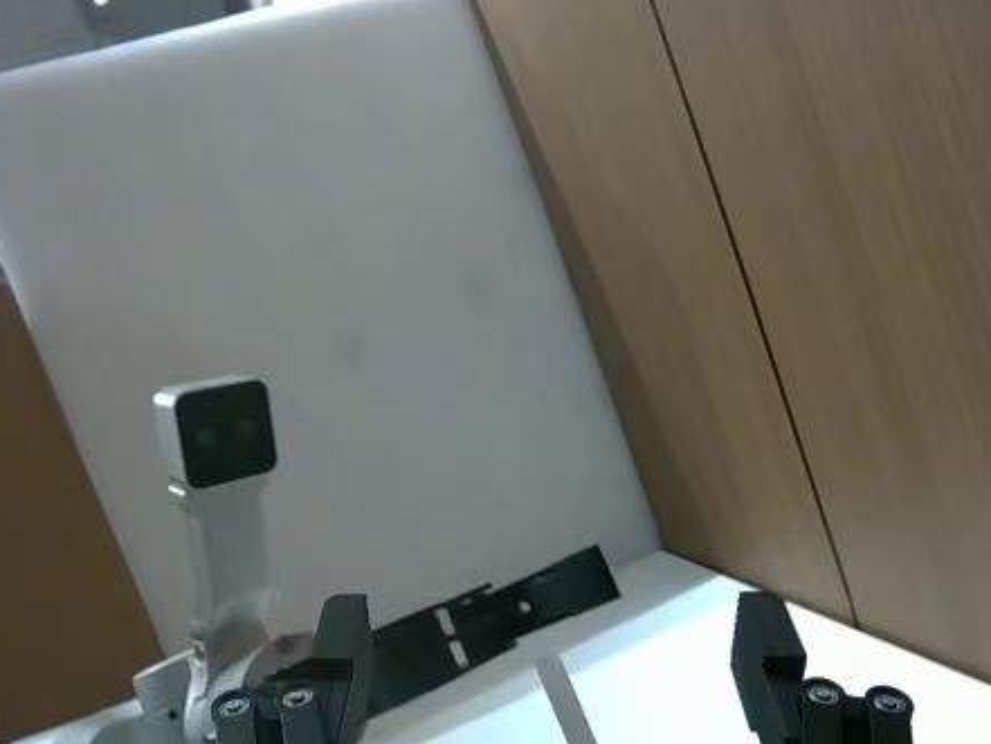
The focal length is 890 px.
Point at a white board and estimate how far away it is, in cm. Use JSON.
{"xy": [284, 196], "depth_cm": 89.0}
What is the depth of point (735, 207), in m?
0.616
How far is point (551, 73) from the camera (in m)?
0.824
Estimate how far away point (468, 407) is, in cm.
96.0
